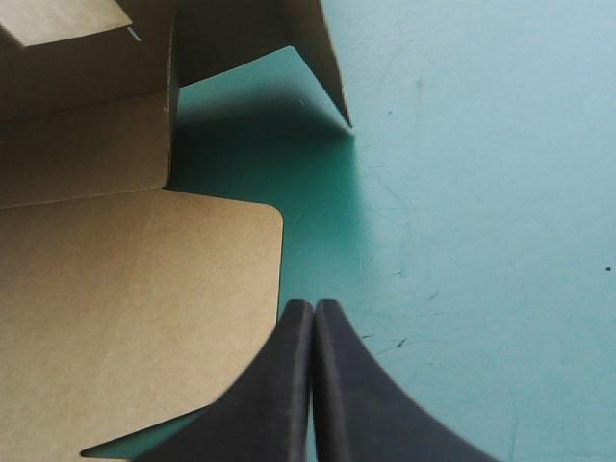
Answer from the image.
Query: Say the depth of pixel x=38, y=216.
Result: Around 35.9 cm
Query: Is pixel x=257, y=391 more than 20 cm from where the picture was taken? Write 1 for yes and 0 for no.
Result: 0
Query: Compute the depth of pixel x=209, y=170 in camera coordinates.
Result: Around 36.5 cm
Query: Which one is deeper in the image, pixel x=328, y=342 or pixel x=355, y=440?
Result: Pixel x=328, y=342
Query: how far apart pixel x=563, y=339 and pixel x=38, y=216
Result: Around 35.5 cm
